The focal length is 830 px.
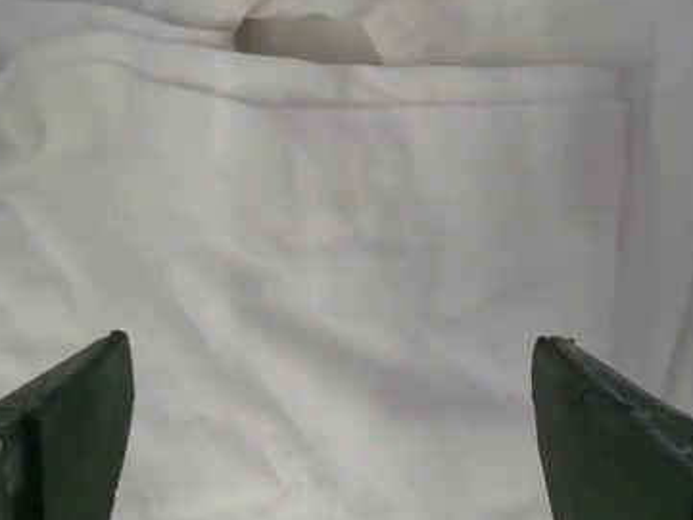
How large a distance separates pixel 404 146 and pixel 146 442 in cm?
12.8

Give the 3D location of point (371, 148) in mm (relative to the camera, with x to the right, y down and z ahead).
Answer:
(7, -30, 223)

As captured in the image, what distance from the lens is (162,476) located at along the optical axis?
0.867 feet

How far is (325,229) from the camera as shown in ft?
0.757

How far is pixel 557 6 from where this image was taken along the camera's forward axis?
196mm

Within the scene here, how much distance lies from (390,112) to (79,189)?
118 millimetres

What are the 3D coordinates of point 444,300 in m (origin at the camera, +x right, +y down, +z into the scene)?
(0.025, 0.010, 0.214)

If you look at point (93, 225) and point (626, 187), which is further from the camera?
point (93, 225)

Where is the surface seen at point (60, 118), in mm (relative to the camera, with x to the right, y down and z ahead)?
(-98, -49, 283)

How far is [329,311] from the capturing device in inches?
9.09

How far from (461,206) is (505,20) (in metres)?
0.047

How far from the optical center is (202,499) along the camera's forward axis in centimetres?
25.6

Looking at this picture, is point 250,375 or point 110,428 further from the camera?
point 250,375

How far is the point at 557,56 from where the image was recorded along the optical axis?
7.74 inches

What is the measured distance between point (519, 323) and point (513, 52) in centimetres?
6.6

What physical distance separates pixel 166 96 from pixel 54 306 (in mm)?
85

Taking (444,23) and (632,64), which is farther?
(444,23)

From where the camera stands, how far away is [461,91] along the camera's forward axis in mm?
209

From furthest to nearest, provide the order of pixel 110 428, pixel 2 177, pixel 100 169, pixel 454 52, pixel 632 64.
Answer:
pixel 2 177
pixel 100 169
pixel 454 52
pixel 632 64
pixel 110 428

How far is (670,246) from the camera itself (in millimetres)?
185

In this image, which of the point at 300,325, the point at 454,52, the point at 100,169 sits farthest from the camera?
the point at 100,169

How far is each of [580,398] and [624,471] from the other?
0.019 m

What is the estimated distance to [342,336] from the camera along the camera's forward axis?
0.751 feet
